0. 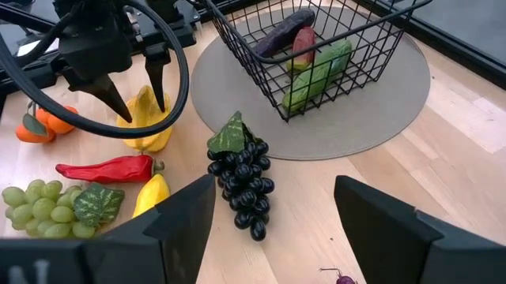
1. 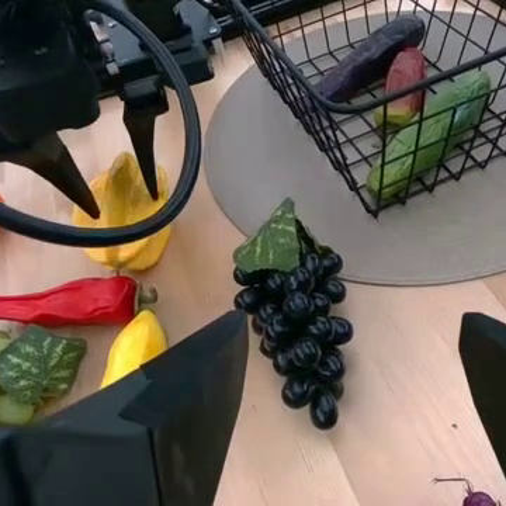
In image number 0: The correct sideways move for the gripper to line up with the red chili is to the left.
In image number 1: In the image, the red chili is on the left.
